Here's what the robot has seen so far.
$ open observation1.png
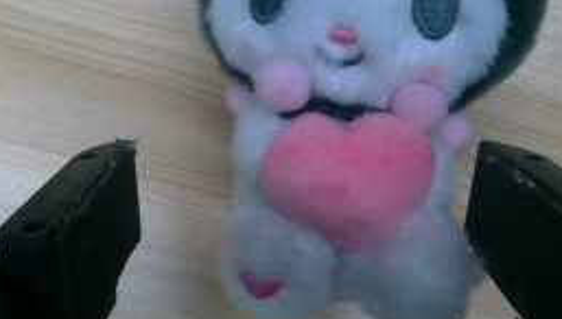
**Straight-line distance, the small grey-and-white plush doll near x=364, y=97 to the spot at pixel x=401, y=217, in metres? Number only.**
0.024

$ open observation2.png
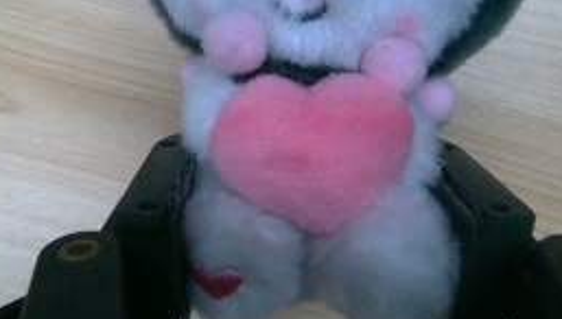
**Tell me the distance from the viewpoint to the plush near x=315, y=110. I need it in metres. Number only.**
0.062

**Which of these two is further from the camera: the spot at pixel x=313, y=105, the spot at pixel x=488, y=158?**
spot at pixel x=488, y=158

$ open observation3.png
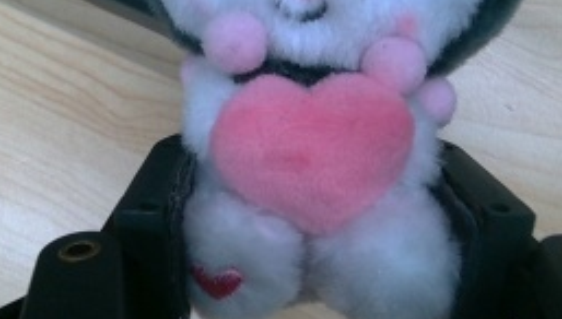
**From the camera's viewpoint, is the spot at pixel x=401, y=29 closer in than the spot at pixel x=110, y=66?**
Yes

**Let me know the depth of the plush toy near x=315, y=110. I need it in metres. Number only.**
0.063

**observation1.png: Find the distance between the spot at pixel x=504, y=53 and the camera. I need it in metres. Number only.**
0.093

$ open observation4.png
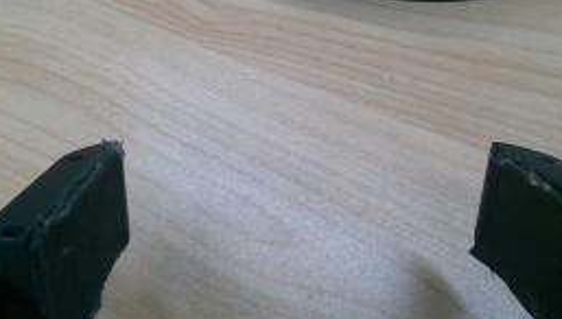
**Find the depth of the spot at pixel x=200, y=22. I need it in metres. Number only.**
0.156

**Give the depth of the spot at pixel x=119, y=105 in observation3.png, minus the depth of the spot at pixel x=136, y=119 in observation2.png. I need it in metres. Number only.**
0.043

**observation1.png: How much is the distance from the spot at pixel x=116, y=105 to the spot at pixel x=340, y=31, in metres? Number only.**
0.071

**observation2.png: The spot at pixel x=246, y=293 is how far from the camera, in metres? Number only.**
0.072

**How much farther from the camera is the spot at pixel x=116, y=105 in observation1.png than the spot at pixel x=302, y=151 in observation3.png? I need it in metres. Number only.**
0.067

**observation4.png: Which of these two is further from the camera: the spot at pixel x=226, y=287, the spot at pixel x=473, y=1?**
spot at pixel x=473, y=1

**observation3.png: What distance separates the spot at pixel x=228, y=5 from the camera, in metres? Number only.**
0.071

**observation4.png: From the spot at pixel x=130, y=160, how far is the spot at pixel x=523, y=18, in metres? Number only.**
0.138

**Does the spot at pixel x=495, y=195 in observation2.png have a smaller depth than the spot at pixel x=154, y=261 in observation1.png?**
Yes

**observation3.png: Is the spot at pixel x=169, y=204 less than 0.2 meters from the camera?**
Yes

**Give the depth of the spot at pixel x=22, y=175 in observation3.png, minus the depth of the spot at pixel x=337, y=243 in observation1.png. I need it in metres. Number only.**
0.100

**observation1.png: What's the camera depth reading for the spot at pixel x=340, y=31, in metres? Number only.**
0.088

